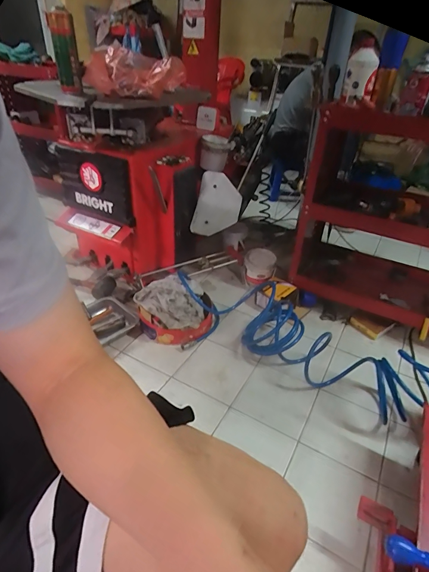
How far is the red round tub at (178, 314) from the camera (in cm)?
120.2
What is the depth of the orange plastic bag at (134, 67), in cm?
102.7
